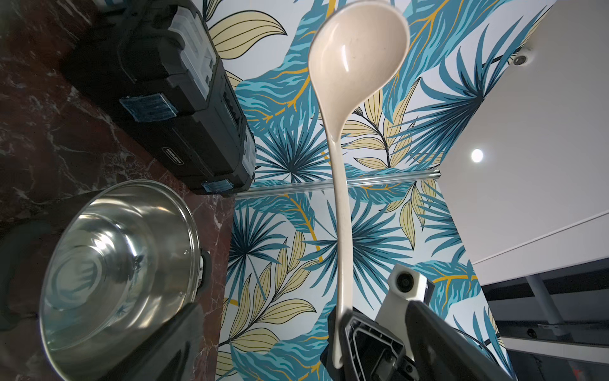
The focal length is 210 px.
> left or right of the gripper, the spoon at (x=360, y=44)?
Right, no doubt.
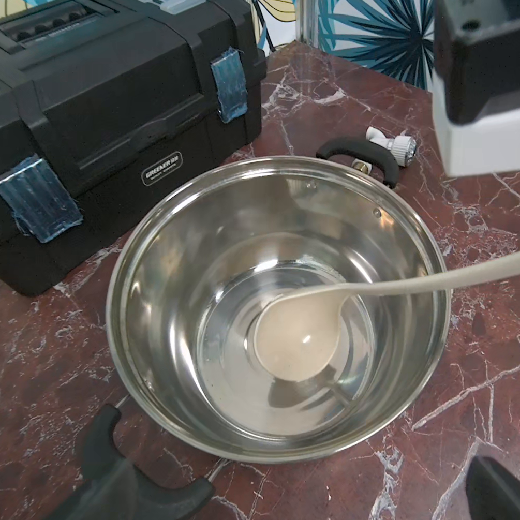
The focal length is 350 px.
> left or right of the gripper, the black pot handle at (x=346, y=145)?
Right, no doubt.
